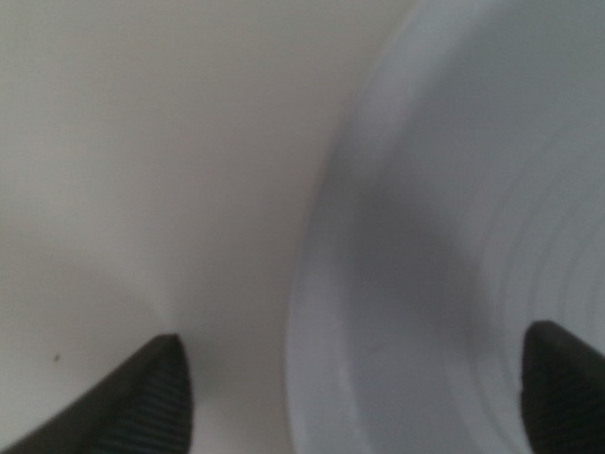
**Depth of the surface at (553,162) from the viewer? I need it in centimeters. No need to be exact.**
12 centimeters from the camera.

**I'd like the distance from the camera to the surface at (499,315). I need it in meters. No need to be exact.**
It's 0.13 meters away.

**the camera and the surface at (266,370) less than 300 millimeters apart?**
yes

